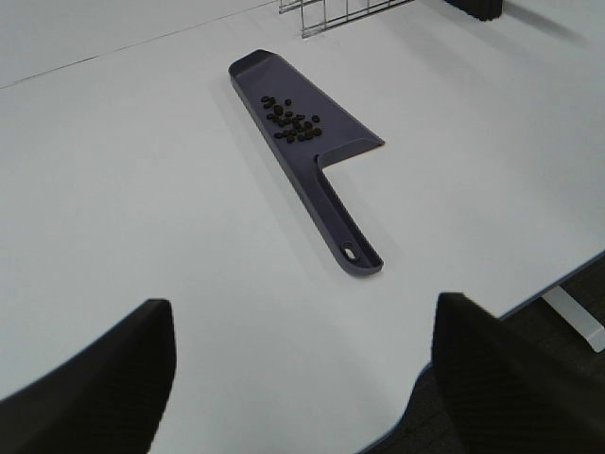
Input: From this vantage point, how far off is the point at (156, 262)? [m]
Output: 0.43 meters.
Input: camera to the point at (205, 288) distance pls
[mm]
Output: I'd say 409 millimeters.
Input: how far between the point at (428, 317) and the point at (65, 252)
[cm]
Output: Just about 33 centimeters.
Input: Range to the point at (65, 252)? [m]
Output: I'd say 0.44 meters.
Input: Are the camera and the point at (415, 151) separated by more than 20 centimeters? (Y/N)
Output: Y.
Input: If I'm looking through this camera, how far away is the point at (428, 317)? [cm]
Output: Around 38 centimeters.
